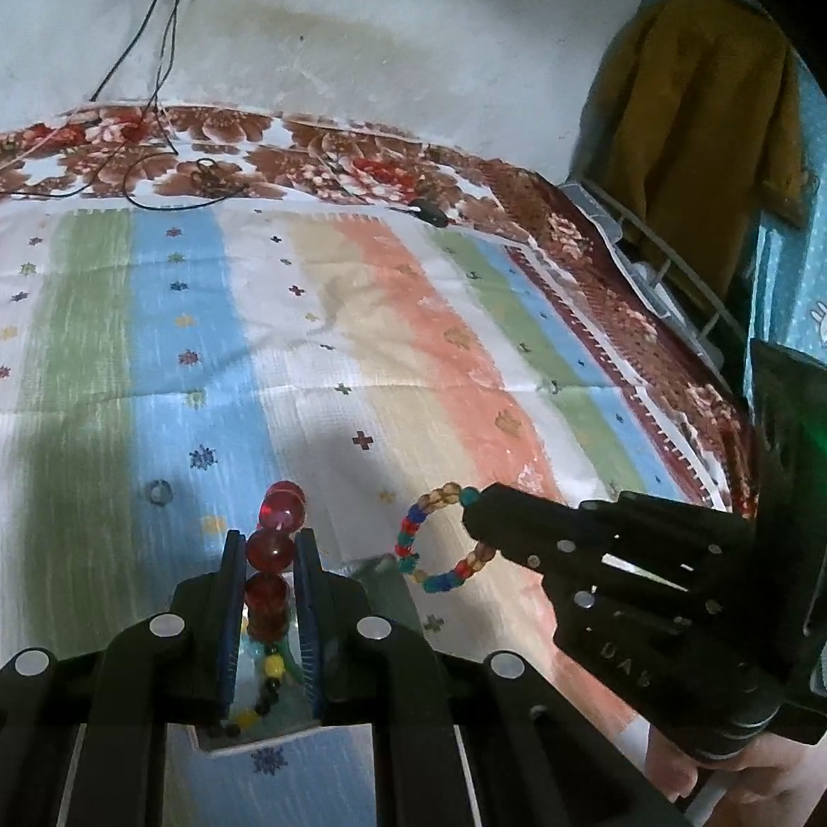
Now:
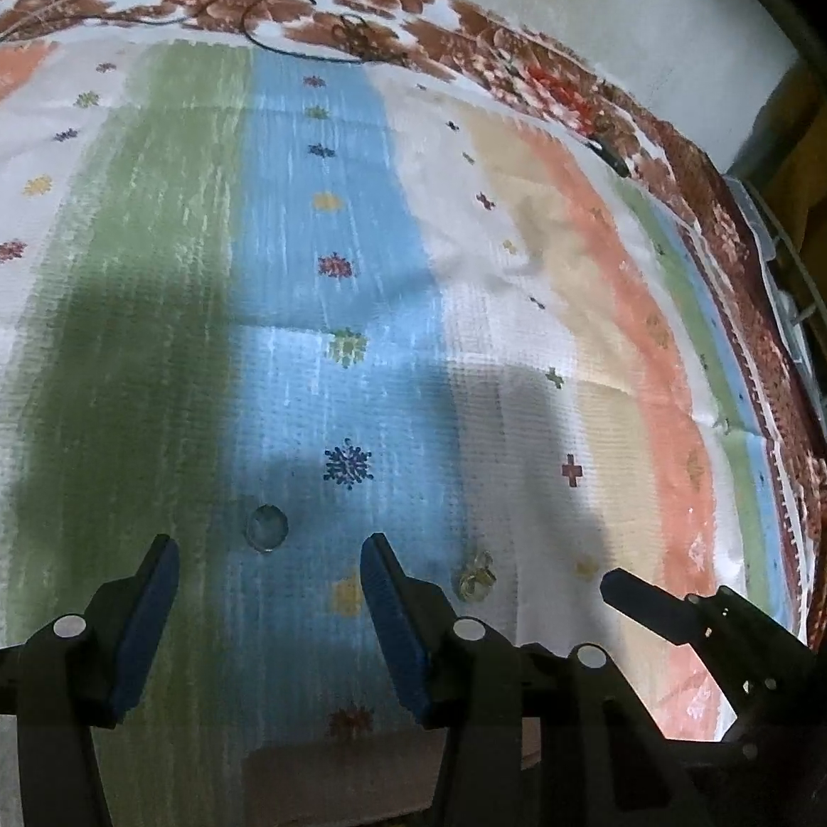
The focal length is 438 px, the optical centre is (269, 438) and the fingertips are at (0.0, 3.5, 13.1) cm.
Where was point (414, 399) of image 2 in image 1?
[239, 419]
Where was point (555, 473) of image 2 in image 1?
[348, 444]
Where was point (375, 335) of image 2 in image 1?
[211, 389]
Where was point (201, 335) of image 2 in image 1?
[115, 406]
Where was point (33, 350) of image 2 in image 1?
[26, 424]
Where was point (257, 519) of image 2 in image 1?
[155, 490]
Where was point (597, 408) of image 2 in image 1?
[386, 400]
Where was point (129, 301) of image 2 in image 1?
[75, 395]
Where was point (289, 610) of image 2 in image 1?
[179, 534]
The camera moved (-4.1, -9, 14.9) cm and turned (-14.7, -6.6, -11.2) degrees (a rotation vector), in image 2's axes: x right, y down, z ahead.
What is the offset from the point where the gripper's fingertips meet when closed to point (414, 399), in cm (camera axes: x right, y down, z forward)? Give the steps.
Match in image 1: (239, 419)
Lens distortion: small
Without the rotation = (239, 419) rotated by (14.7, 6.6, 11.2) degrees = (305, 302)
Shift in x = 305 − 414 = -109 px
Pixels from centre = 305 − 269 = 36 px
Depth = (focal length × move right − pixels from centre × move ahead) ÷ shift = (438 × (-4.1) − 36 × 14.9) ÷ (-109) = (-1795.8 − 536.4) ÷ (-109) = -2332.2 ÷ (-109) = 21.4 cm
Right of the camera ≈ 7.4 cm
Down from the camera ≈ -2.0 cm
From the fingertips = (right, down, depth) − fingertips = (7.4, -2.0, 21.4) − (0.0, 3.5, 13.1) = (7.4, -5.5, 8.3) cm
Between the fingers? no
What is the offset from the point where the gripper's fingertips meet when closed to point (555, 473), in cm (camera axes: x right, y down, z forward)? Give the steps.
Match in image 1: (348, 444)
Lens distortion: too large to triangulate
Depth ≈ 20.5 cm
Right of the camera ≈ 15.9 cm
Down from the camera ≈ 1.9 cm
From the fingertips = (right, down, depth) − fingertips = (15.9, 1.9, 20.5) − (0.0, 3.5, 13.1) = (15.9, -1.6, 7.4) cm
Between the fingers? no
